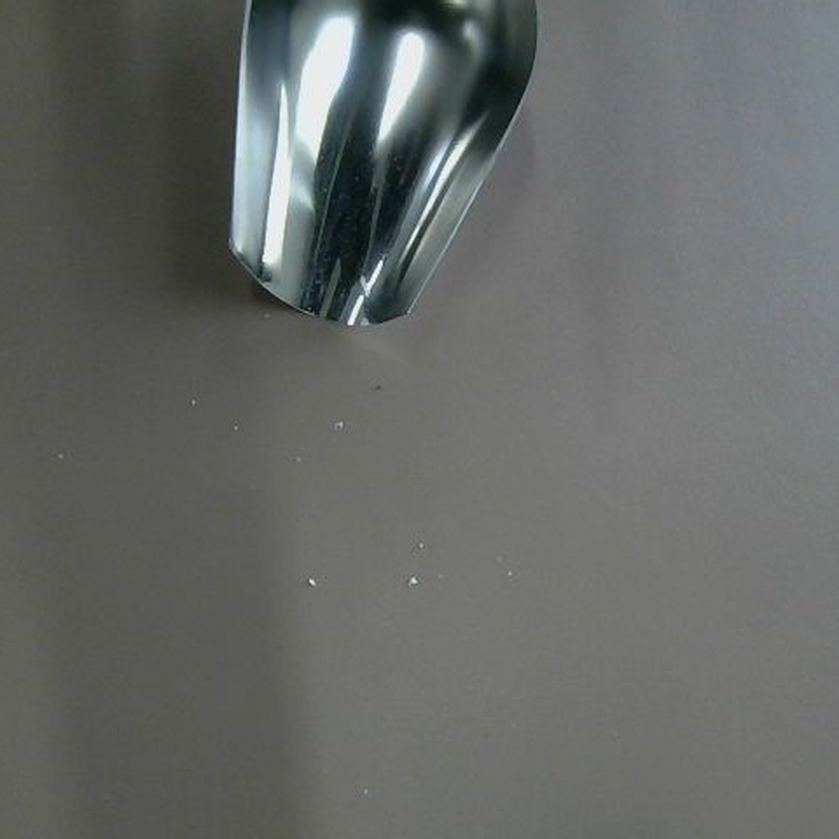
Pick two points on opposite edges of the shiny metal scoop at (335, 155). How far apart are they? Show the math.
Actual size: about 8.7 cm
Edge pixels: (237, 150), (492, 165)
Apparent size = sqrt((492 - 237)^2 + (165 - 150)^2) = 255 px
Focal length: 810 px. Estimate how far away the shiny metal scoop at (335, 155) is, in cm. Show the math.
Distance = focal length * actual size / apparent size = 810 * 8.7 / 255 = 27.6 cm
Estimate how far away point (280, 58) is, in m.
0.272
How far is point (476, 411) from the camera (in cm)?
31.5
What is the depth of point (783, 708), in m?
0.329
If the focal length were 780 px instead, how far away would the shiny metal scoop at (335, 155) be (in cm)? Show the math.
Distance = focal length * actual size / apparent size = 780 * 8.7 / 255 = 26.6 cm
